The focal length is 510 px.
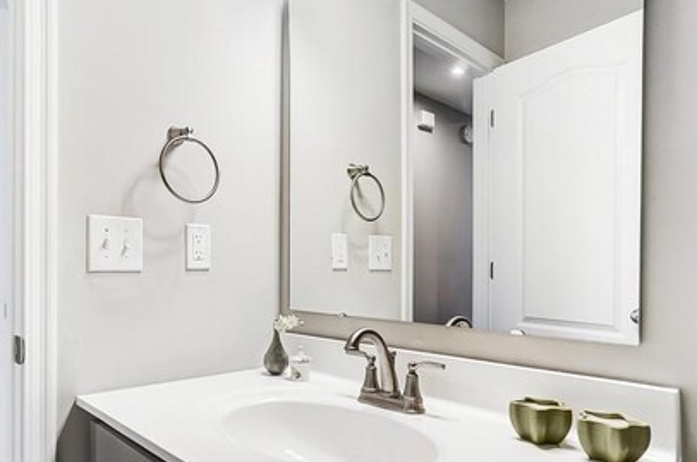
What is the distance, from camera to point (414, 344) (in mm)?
1152

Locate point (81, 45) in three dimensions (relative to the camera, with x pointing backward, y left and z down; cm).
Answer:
(-108, 58, -39)

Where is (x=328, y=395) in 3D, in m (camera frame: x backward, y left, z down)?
(-1.08, 0.05, 0.37)

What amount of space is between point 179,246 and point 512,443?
0.84 meters

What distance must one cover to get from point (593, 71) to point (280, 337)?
0.92m

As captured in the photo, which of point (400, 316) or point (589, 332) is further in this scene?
point (400, 316)

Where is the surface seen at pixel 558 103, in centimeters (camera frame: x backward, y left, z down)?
(-98, -38, -22)

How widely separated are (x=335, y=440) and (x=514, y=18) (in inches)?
35.6

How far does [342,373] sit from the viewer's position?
48.8 inches

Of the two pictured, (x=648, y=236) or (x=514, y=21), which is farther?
(x=514, y=21)

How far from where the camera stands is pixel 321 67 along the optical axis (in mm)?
1406

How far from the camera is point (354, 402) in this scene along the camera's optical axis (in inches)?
40.7

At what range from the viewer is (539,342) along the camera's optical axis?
964mm

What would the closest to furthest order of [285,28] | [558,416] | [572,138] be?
[558,416] < [572,138] < [285,28]

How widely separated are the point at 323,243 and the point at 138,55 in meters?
0.63

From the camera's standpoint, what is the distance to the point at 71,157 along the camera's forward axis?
104cm

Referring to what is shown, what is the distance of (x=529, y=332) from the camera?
97 cm

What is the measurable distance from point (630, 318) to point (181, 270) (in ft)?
3.08

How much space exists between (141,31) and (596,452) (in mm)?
1227

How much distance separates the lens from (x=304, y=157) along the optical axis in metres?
1.41

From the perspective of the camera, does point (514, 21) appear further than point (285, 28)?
No

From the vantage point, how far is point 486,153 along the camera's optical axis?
1.06 metres

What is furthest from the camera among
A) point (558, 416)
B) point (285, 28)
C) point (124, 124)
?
point (285, 28)
